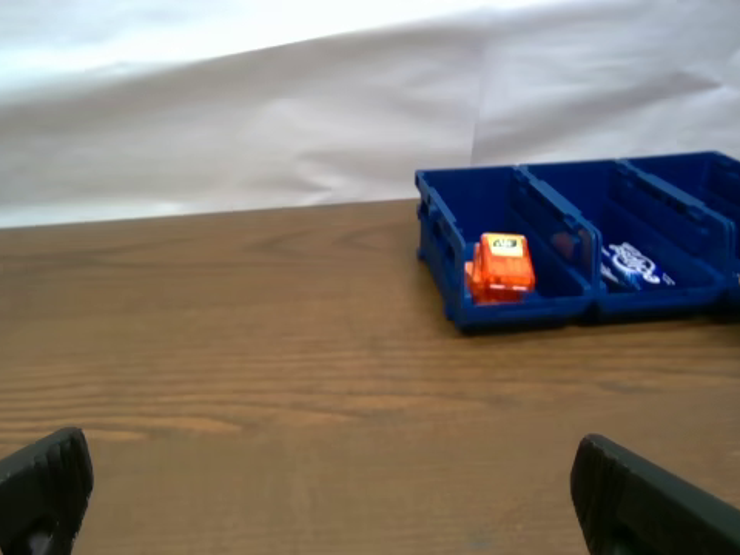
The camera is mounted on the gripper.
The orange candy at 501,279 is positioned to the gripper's right.
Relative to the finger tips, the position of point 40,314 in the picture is higher.
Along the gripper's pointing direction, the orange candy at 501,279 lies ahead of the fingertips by 28.6 centimeters.
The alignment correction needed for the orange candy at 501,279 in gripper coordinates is 12.3 centimeters right and 10.0 centimeters down.
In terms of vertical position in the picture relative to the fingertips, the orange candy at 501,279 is further up.
